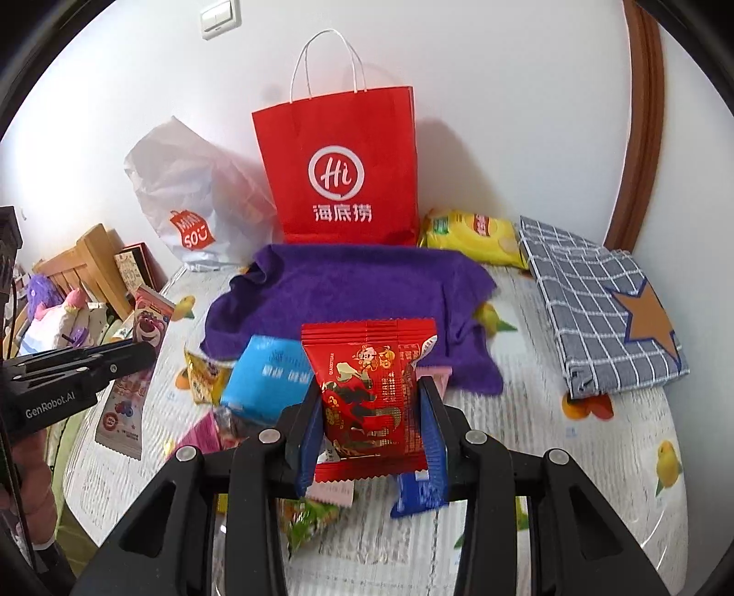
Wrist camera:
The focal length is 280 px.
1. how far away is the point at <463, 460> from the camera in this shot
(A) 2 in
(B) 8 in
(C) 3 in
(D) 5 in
(C)
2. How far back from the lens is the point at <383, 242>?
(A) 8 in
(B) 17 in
(B)
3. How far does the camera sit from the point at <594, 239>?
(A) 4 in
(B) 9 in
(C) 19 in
(C)
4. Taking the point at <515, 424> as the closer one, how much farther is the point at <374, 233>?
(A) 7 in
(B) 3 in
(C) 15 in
(A)
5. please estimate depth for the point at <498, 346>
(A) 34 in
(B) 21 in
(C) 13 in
(C)
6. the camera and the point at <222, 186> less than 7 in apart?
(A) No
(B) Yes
(A)
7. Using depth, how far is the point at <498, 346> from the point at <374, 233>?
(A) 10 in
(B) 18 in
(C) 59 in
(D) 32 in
(A)
